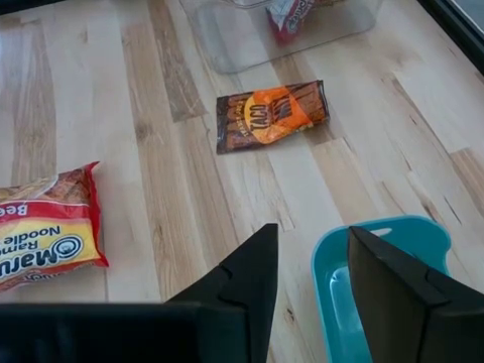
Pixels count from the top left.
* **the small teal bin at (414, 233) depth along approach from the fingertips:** 12.9 cm
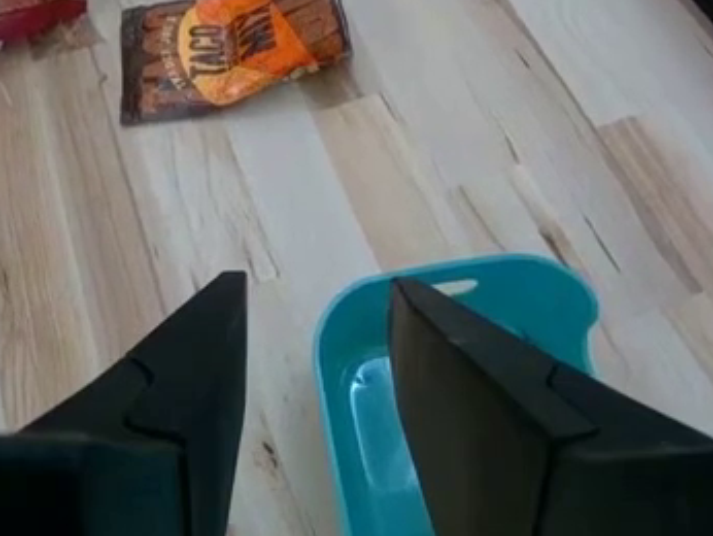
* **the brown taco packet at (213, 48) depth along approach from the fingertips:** 26.8 cm
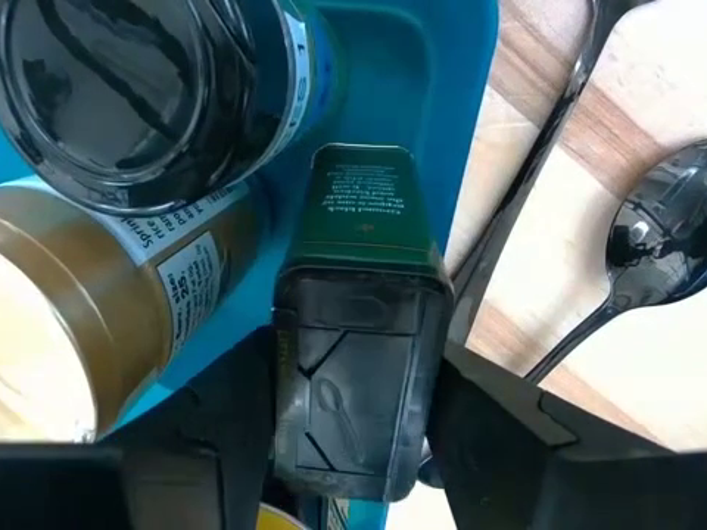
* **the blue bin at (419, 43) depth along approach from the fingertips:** 7.2 cm
